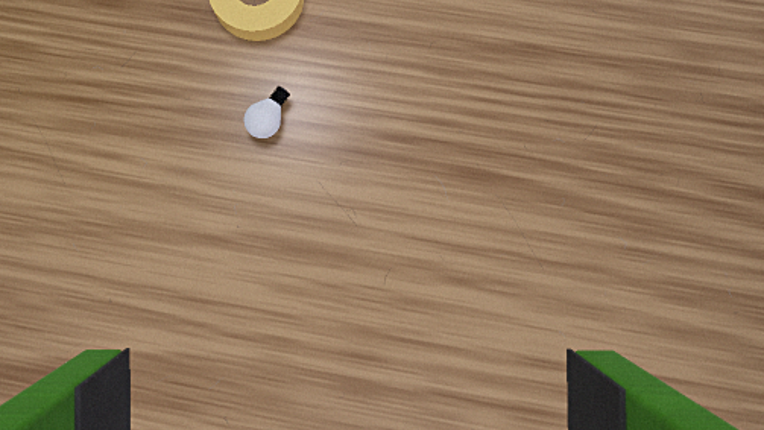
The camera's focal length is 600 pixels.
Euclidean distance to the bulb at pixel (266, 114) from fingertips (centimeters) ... 29.3
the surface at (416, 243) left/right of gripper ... right
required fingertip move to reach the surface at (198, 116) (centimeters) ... 11.0 to the left, 10.1 up and 29.6 forward
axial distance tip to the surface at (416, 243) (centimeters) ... 28.1
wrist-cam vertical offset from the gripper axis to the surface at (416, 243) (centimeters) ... 0.8 up
